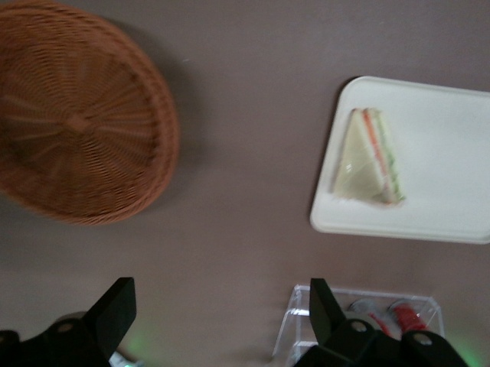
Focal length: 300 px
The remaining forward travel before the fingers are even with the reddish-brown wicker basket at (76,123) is 28.5 cm.
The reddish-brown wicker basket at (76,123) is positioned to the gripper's left.
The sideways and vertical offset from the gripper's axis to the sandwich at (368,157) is 20.1 cm to the right and 4.9 cm up.
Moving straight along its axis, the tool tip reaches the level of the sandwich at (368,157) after 30.4 cm.
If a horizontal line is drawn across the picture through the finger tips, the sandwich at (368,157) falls above it.
